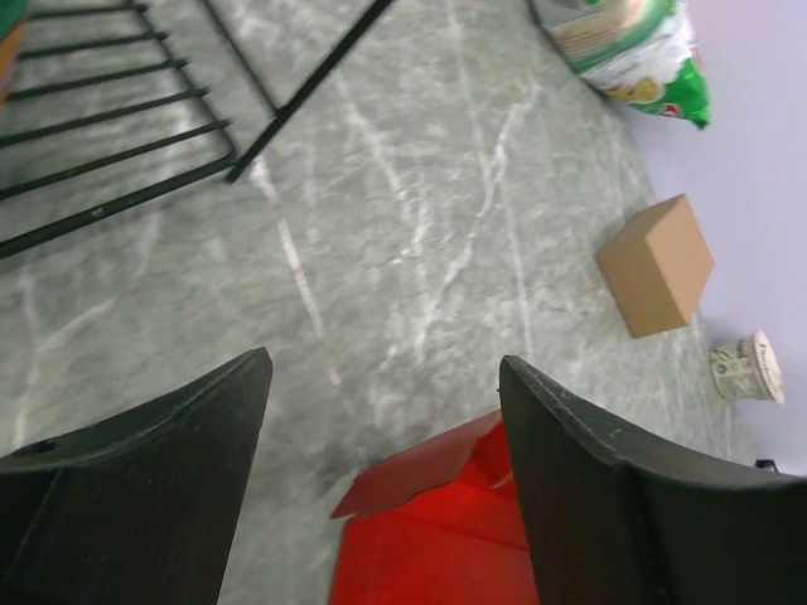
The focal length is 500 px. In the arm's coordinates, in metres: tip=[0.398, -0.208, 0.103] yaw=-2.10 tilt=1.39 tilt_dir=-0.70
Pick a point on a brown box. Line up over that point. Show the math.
Brown box: pixel (657, 264)
Where the gripper would land: (254, 412)
Gap right in the picture: about 0.336 m
Gap up in the picture: about 0.178 m
Picture right, in the arm's axes = (cos(yaw), sin(yaw)) = (cos(-2.10), sin(-2.10)) = (-0.505, -0.863)
Picture up, in the arm's axes = (-sin(yaw), cos(yaw)) = (0.863, -0.505)
Move = gap right * picture right + gap up * picture up = 0.336 * (-0.505, -0.863) + 0.178 * (0.863, -0.505) = (-0.016, -0.380) m
Goal = tip + move = (0.398, -0.208) + (-0.016, -0.380) = (0.382, -0.588) m
Distance to move = sqrt((-0.016)^2 + (-0.380)^2) = 0.380 m
Lined up already (within 0.02 m)? 0.380 >= 0.02, so no
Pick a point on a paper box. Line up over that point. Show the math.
Paper box: pixel (433, 535)
Where the gripper would land: (254, 412)
Gap right in the picture: about 0.104 m
Gap up in the picture: about -0.046 m
Picture right, in the arm's axes = (cos(yaw), sin(yaw)) = (cos(-2.10), sin(-2.10)) = (-0.505, -0.863)
Picture up, in the arm's axes = (-sin(yaw), cos(yaw)) = (0.863, -0.505)
Move = gap right * picture right + gap up * picture up = 0.104 * (-0.505, -0.863) + (-0.046) * (0.863, -0.505) = (-0.092, -0.067) m
Goal = tip + move = (0.398, -0.208) + (-0.092, -0.067) = (0.306, -0.275) m
Distance to move = sqrt((-0.092)^2 + (-0.067)^2) = 0.114 m
Lined up already (within 0.02 m)? 0.114 >= 0.02, so no
